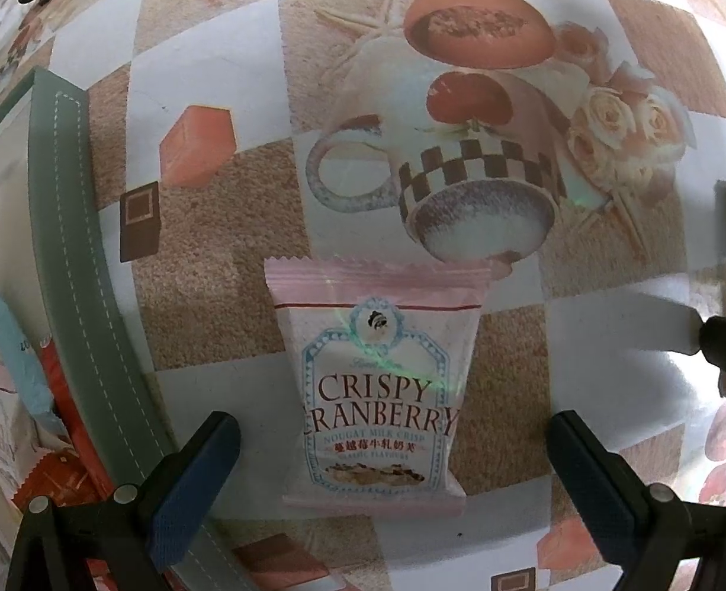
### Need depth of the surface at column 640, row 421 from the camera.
93 millimetres

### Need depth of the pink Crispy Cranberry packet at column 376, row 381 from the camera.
96 millimetres

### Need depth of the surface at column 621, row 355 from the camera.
92 millimetres

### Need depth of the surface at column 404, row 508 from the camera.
100 millimetres

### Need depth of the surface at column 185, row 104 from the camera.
95 millimetres

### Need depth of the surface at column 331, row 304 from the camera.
95 millimetres

